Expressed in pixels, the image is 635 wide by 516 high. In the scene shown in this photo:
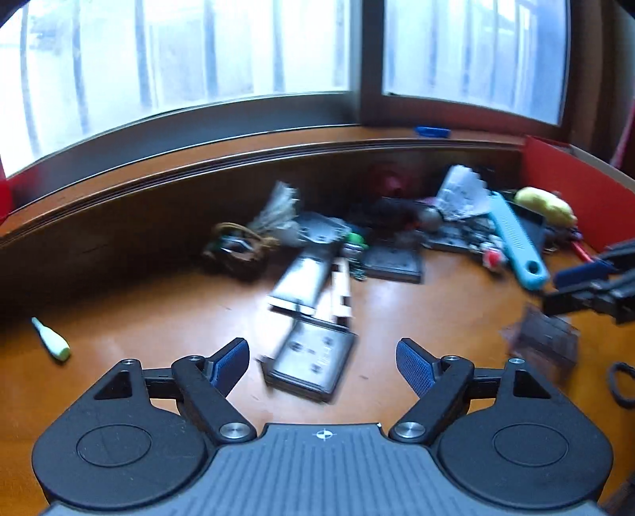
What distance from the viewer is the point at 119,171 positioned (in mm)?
283

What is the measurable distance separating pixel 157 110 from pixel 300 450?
1.748 feet

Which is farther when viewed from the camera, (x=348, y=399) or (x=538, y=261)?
(x=538, y=261)

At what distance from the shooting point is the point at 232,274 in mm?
280

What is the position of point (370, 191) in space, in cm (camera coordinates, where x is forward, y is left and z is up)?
(34.5, -5.6, 9.6)

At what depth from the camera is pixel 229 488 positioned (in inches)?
1.49

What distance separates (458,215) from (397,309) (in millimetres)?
152

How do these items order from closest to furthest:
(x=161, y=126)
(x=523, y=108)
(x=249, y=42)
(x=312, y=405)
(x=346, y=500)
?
(x=346, y=500), (x=312, y=405), (x=161, y=126), (x=249, y=42), (x=523, y=108)

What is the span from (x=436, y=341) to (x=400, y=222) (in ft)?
0.509

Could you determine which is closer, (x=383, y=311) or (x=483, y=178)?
(x=383, y=311)

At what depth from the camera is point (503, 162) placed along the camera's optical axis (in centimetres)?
41.5

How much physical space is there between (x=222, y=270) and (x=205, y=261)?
0.91 inches

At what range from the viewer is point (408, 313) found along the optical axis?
0.241 m

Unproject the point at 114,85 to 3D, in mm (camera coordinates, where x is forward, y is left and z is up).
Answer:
(325, 347, 310)

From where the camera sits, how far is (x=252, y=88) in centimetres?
43.6

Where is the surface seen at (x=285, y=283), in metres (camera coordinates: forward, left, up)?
(0.255, 0.032, -0.010)

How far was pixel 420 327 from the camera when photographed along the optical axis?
0.228 metres

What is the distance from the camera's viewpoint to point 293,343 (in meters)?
0.212

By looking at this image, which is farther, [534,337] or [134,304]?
[134,304]

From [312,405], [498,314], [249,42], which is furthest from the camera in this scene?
[249,42]

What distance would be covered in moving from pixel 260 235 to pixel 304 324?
0.316 ft

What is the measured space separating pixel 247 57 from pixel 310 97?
0.156 meters

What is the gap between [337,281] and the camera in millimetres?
255
